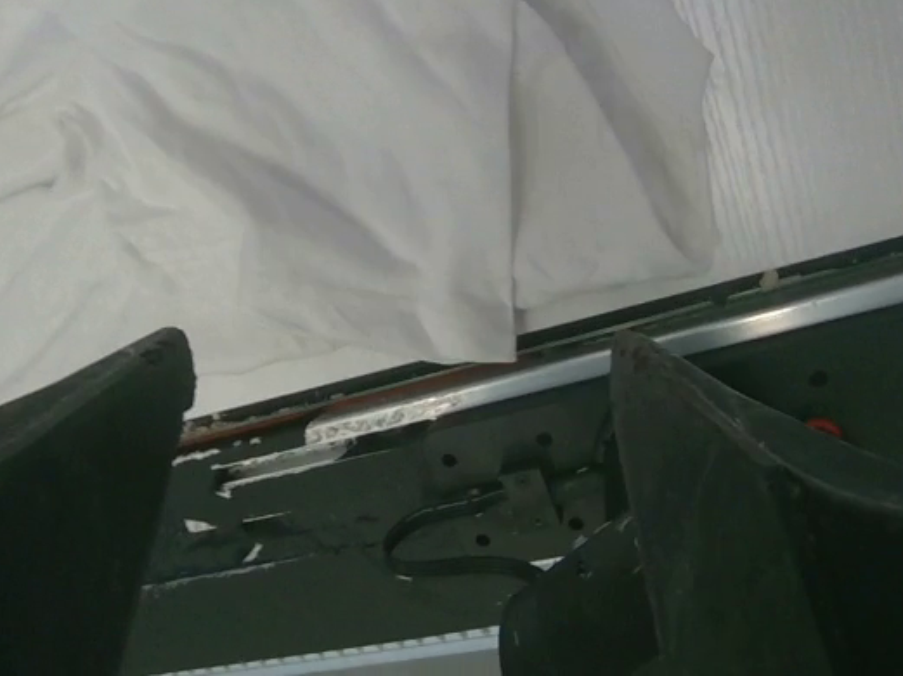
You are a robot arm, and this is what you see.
1. gripper to the black metal rail at [884, 364]: go left or go right?
right
2. Find the distance between the black metal rail at [884, 364] and the camera. Report lengths in millimetres. Roughly is fine. Leave out the unit.
256
